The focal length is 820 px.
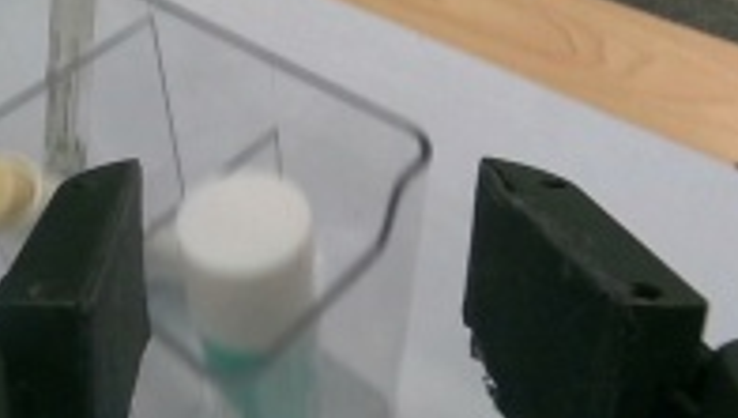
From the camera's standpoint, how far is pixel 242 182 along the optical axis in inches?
7.21

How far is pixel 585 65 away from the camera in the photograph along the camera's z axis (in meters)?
0.38

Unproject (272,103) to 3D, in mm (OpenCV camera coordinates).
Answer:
(-23, -25, 190)

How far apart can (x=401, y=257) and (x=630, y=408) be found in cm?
9.7

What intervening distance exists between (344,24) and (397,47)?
2.7cm

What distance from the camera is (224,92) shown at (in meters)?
0.20

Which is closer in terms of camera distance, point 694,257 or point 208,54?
point 208,54

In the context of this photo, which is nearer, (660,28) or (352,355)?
(352,355)

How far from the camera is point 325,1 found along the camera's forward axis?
371mm

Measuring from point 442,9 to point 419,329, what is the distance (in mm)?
203

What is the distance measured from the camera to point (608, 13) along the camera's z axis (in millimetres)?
404

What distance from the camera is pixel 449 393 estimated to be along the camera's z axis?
0.788 feet

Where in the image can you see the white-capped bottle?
[250,325]

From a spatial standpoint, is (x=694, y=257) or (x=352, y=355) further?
(x=694, y=257)

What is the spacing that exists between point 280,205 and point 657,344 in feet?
0.37

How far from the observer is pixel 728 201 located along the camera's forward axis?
0.29 meters

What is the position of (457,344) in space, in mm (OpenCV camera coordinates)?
(25, 40, 251)

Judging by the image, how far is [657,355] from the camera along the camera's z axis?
7.7cm
